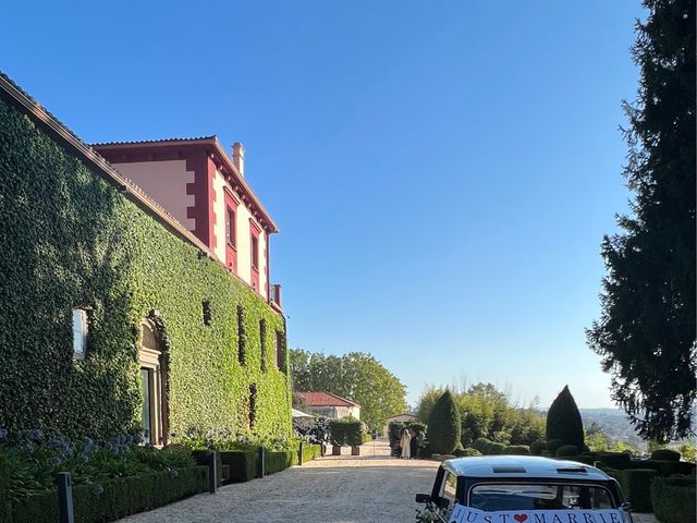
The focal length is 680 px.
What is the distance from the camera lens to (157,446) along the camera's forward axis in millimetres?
15344

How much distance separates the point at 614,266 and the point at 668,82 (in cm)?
382

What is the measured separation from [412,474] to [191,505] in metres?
9.88

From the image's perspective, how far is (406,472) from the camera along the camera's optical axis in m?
21.0

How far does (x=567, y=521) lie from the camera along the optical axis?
14.7 feet

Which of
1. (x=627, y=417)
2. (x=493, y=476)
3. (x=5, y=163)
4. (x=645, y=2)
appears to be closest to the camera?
(x=493, y=476)

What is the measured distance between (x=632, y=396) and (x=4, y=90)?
43.9 ft

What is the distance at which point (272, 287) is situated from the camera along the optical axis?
31656mm

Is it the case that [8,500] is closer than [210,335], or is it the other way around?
[8,500]

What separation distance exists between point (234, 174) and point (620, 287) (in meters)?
13.6

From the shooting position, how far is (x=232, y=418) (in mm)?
21469

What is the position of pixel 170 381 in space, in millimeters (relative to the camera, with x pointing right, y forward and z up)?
(-4226, 16109, -2856)

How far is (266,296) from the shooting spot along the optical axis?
29.8 metres

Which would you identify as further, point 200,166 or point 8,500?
point 200,166

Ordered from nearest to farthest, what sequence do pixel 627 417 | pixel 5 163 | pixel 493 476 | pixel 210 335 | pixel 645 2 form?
pixel 493 476 < pixel 5 163 < pixel 645 2 < pixel 627 417 < pixel 210 335

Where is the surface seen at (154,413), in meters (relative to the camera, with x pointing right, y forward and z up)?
(-4.47, 15.59, -3.49)

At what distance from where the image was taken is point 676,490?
958cm

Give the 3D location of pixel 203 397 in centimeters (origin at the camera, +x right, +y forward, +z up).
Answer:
(-396, 1850, -370)

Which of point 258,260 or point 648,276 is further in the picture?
point 258,260

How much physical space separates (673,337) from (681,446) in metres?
12.9

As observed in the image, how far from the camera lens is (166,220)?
53.5 feet

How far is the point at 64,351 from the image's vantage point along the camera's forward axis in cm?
1106

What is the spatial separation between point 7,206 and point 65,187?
178 cm
